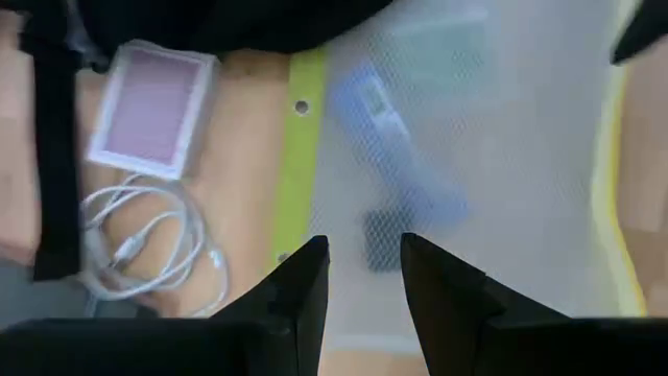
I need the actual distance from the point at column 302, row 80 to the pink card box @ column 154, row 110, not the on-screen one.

105 millimetres

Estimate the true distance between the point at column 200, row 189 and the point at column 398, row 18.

188 millimetres

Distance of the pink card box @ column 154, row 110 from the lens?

236 millimetres

